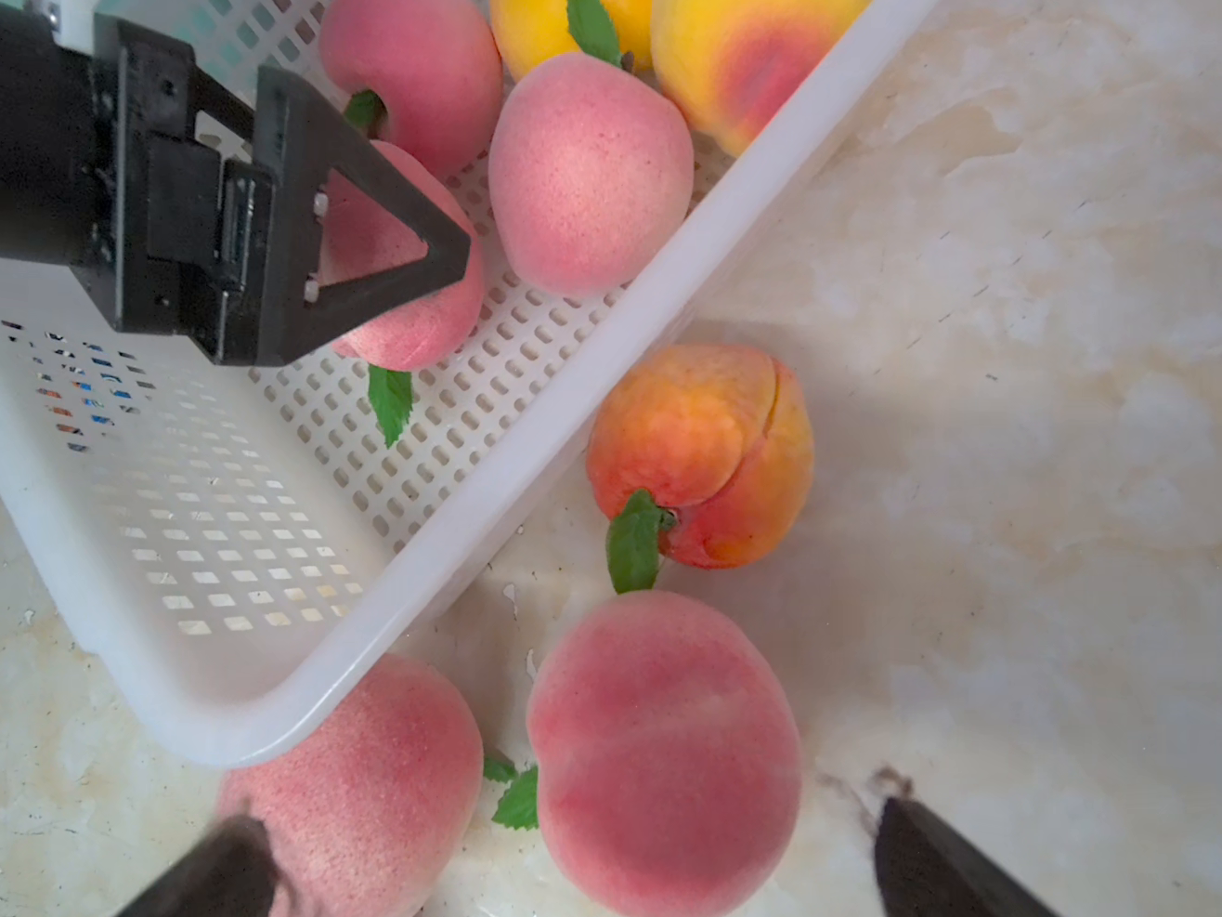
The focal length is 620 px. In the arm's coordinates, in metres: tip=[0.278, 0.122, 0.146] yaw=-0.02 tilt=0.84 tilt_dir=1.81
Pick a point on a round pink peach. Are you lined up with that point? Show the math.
Round pink peach: pixel (667, 763)
Going straight down, the gripper lands at: (648, 804)
Offset right in the picture ≈ 0.005 m
Offset up in the picture ≈ 0.009 m
Picture right, in the arm's axes = (cos(yaw), sin(yaw)) = (cos(-0.02), sin(-0.02)) = (1.000, -0.020)
Picture up, in the arm's axes = (-sin(yaw), cos(yaw)) = (0.020, 1.000)
Move = offset right × picture right + offset up × picture up = 0.005 × (1.000, -0.020) + 0.009 × (0.020, 1.000) = (0.005, 0.009) m
Goal = tip + move = (0.278, 0.122) + (0.005, 0.009) = (0.283, 0.131) m
Distance to move = √(0.005² + 0.009²) = 0.010 m
Lined up (within 0.02 m)? 0.010 < 0.02, so yes
